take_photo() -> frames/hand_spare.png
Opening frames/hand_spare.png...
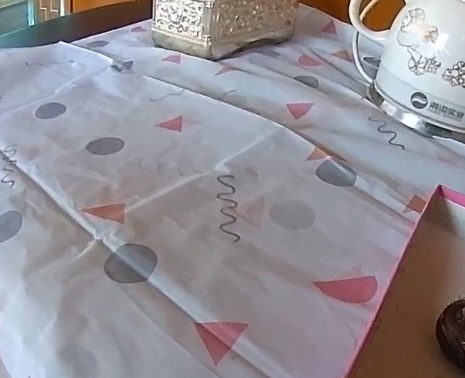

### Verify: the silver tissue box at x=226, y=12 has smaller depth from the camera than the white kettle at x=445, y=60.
Nope

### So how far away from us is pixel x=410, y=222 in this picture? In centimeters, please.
28.5

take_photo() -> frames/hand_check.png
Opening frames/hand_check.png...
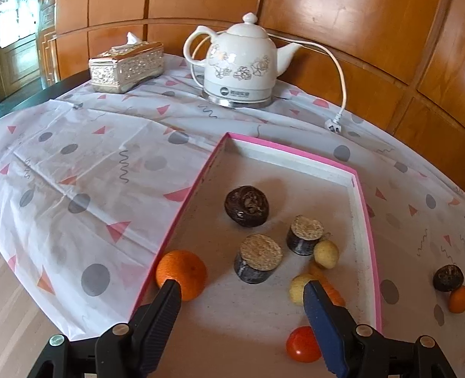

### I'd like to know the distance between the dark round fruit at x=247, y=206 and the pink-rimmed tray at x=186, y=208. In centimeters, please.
5.6

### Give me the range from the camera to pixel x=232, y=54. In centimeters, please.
37.3

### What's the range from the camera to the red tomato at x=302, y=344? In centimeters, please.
12.9

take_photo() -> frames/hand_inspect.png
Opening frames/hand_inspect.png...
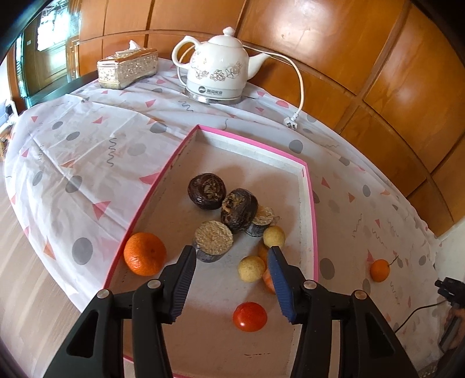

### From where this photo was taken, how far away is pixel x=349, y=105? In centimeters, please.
35.2

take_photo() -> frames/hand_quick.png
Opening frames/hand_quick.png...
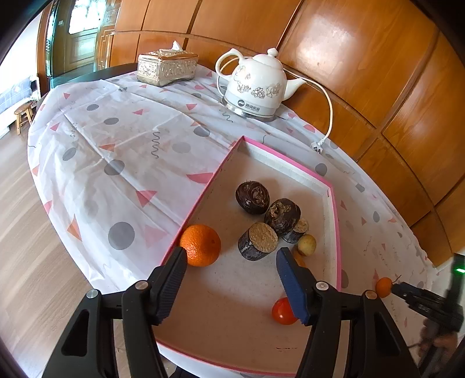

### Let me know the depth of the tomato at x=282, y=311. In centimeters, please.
13.8

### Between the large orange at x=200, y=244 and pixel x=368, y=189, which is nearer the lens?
large orange at x=200, y=244

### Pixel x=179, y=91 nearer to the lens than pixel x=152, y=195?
Nope

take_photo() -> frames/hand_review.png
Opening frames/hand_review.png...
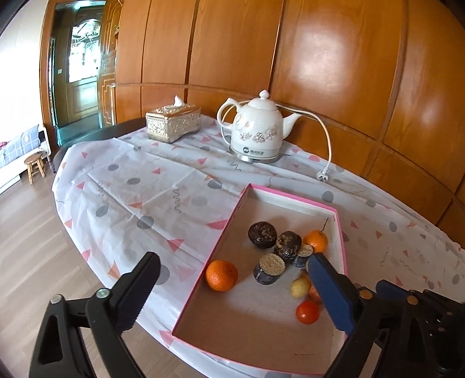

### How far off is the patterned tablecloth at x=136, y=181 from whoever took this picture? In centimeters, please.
37.4

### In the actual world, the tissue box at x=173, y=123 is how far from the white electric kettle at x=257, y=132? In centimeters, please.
26.0

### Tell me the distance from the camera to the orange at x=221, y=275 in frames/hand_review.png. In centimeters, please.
19.0

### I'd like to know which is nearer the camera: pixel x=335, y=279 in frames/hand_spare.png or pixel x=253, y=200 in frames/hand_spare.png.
pixel x=335, y=279 in frames/hand_spare.png

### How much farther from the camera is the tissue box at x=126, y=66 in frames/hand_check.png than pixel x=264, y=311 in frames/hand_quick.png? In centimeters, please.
28.0

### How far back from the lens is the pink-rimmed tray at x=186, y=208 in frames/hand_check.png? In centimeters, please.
21.0

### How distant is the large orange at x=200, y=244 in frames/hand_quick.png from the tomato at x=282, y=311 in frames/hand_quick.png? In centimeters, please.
9.8

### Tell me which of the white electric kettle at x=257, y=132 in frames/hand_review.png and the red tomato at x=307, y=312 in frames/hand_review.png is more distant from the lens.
white electric kettle

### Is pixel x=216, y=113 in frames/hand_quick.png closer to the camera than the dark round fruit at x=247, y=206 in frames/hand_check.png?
Nope

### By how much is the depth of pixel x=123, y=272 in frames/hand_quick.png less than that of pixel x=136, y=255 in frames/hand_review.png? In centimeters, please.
9.1

